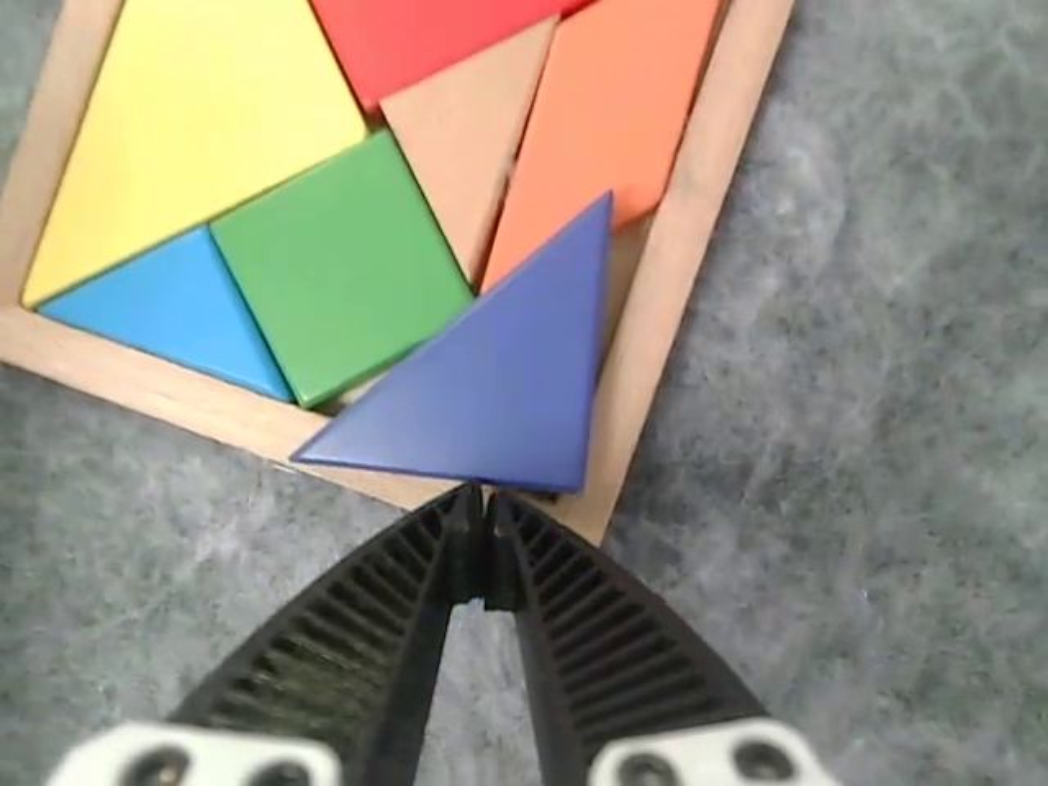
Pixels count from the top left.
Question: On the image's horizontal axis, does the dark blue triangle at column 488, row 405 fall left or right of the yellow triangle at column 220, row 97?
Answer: right

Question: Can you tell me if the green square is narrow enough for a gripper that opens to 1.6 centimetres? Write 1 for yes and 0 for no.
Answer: 0

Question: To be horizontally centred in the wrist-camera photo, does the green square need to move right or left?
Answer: right

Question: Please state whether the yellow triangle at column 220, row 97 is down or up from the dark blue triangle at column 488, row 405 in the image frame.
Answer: up

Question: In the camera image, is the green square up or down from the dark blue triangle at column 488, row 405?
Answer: up

